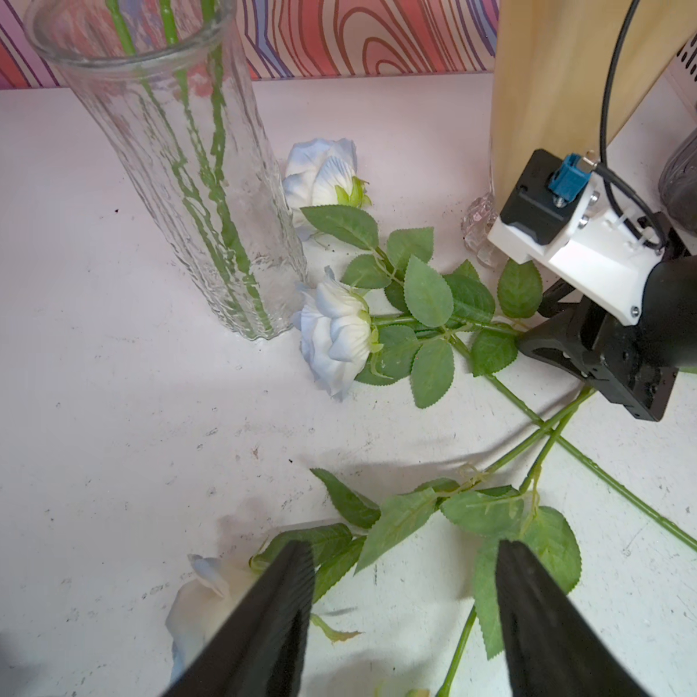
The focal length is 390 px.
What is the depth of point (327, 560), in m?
0.23
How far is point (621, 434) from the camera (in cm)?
28.7
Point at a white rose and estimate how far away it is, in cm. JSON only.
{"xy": [336, 325], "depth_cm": 23.9}
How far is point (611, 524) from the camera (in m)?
0.26
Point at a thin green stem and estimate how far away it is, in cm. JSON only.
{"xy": [455, 661], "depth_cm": 22.0}
